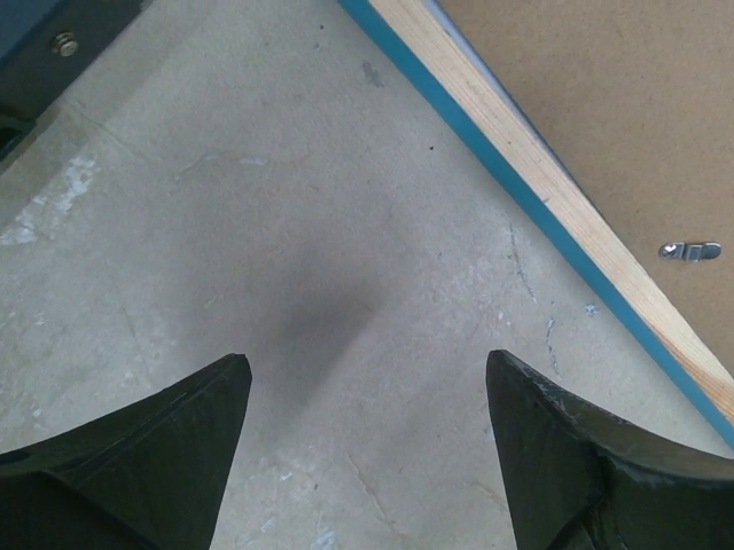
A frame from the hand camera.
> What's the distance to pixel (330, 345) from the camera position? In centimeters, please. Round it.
19
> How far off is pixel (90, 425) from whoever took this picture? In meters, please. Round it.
0.09
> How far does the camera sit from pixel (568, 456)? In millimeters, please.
83
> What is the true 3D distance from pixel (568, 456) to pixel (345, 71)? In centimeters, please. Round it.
15
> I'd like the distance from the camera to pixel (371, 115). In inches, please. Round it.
7
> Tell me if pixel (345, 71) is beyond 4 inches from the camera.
yes
